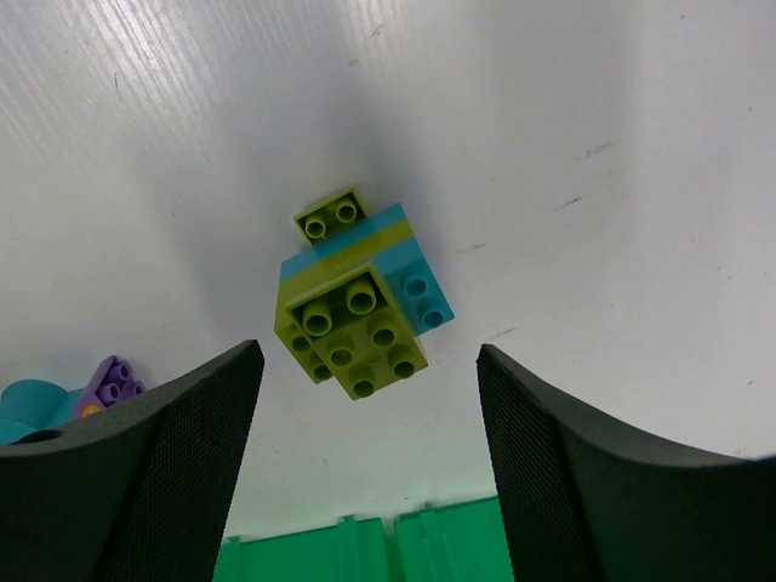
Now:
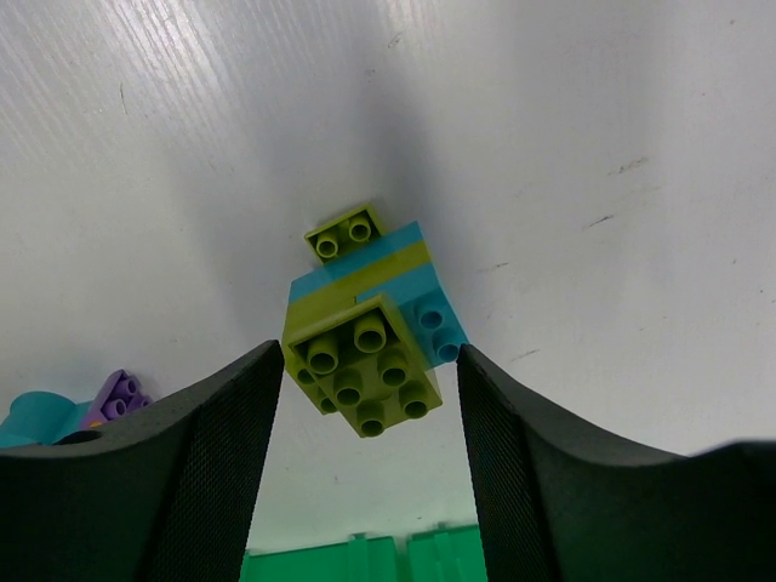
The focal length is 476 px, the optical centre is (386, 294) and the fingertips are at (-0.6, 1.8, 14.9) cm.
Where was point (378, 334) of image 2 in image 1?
[369, 297]
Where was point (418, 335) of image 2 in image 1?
[405, 304]
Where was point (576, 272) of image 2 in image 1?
[549, 252]
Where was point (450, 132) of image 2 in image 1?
[428, 121]
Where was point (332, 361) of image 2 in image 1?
[326, 323]
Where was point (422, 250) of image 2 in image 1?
[405, 227]
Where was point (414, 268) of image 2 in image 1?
[398, 242]
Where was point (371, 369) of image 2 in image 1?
[361, 332]
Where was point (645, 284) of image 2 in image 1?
[613, 262]
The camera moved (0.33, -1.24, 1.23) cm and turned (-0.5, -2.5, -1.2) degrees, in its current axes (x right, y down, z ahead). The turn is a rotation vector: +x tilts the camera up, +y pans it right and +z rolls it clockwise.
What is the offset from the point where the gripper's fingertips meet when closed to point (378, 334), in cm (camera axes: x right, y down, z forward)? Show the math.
In image 1: (369, 297)
Lens distortion: small
Without the rotation = (369, 297) rotated by (0.5, 2.5, 1.2) degrees = (390, 293)
Parallax in y = 293 - 334 = -41 px
Pixels from centre = 293 - 294 = -1 px
Depth = (focal length * move down - pixels from centre * move ahead) / parallax = (476 * (-1.24) - (-1) * 1.23) / (-41) = (-590.24 - (-1.23)) / (-41) = -589.01 / (-41) = 14.4 cm
Right of the camera = (x - centre x) * depth / focal length = (378 - 386) * 14.4 / 476 = -0.2 cm
Down from the camera = (y - centre y) * depth / focal length = (334 - 294) * 14.4 / 476 = 1.2 cm
From the fingertips = (right, down, depth) - fingertips = (-0.2, 1.2, 14.4) - (-0.6, 1.8, 14.9) = (0.4, -0.6, -0.5) cm
Between the fingers? yes
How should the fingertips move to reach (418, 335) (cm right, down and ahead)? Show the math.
In image 1: (405, 304)
Lens distortion: small
Without the rotation = (405, 304) rotated by (0.5, 2.5, 1.2) degrees = (426, 300)
Parallax in y = 300 - 335 = -35 px
Pixels from centre = 300 - 294 = 6 px
Depth = (focal length * move down - pixels from centre * move ahead) / parallax = (476 * (-1.24) - 6 * 1.23) / (-35) = (-590.24 - 7.38) / (-35) = -597.62 / (-35) = 17.1 cm
Right of the camera = (x - centre x) * depth / focal length = (418 - 386) * 17.1 / 476 = 1.1 cm
Down from the camera = (y - centre y) * depth / focal length = (335 - 294) * 17.1 / 476 = 1.5 cm
From the fingertips = (right, down, depth) - fingertips = (1.1, 1.5, 17.1) - (-0.6, 1.8, 14.9) = (1.7, -0.3, 2.2) cm
Between the fingers? no
